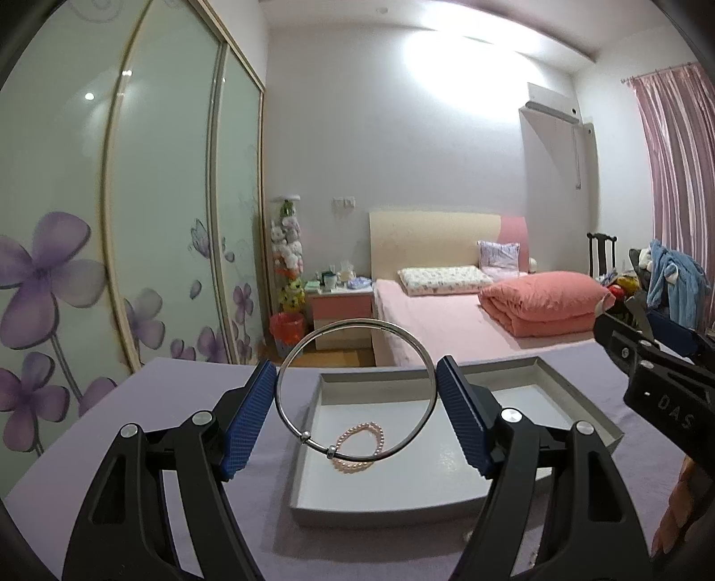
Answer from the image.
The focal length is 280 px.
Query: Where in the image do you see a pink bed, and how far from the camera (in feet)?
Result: <447, 313>, 4.8 ft
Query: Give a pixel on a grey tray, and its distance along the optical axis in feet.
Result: <380, 510>, 0.5 ft
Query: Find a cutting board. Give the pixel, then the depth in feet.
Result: Cutting board not found.
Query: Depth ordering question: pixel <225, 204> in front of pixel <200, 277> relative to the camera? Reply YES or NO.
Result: NO.
